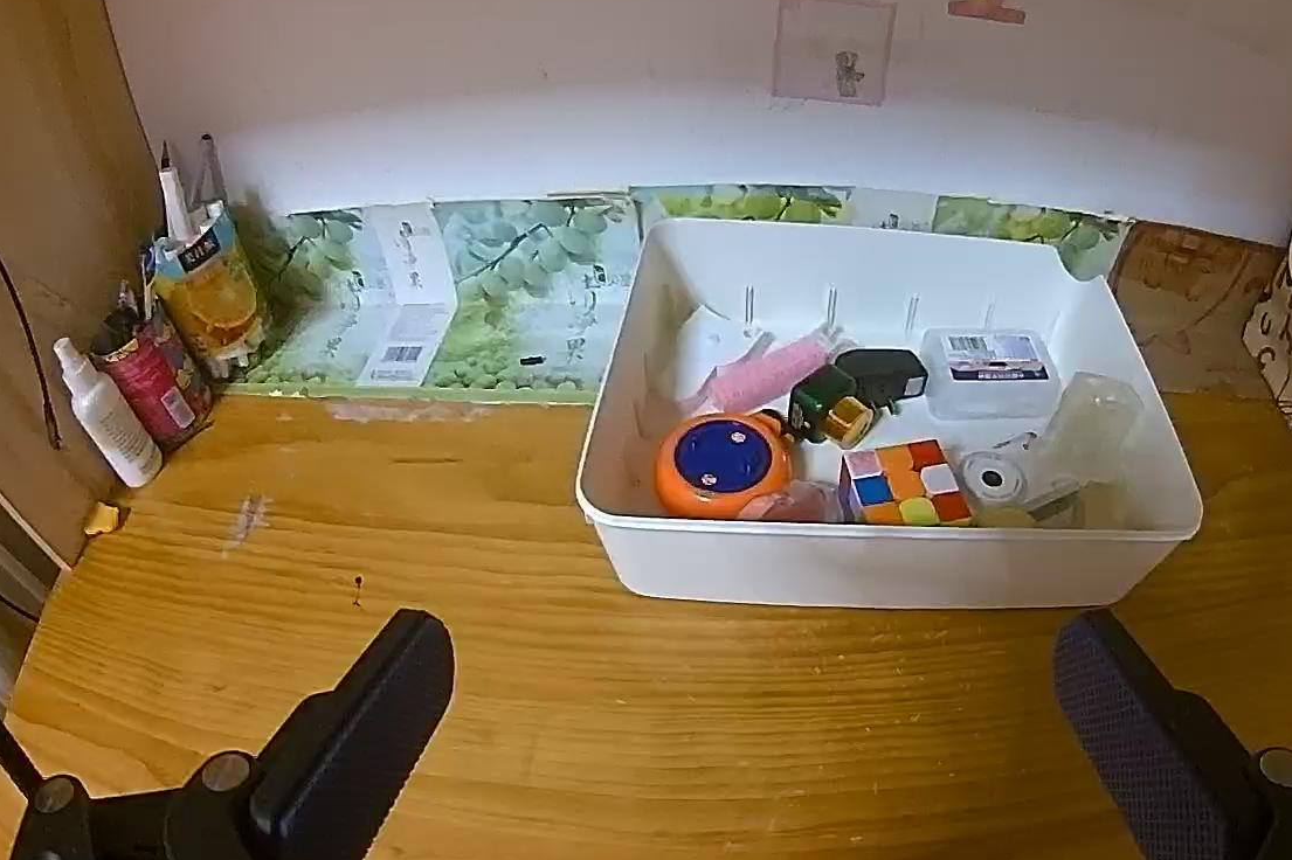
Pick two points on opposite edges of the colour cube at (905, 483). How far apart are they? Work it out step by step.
Actual span ≈ 6.1 cm
Edge pixels: (840, 483), (957, 483)
Apparent span = 957 - 840 = 117 px
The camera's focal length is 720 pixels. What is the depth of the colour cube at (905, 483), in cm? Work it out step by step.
Distance = focal length * actual span / apparent span = 720 * 6.1 / 117 = 37.5 cm
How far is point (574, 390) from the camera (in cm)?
47.7
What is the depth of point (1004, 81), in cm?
40.6
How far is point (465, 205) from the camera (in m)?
0.475
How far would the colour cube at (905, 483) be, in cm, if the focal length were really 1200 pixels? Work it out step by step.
Distance = focal length * actual span / apparent span = 1200 * 6.1 / 117 = 62.6 cm
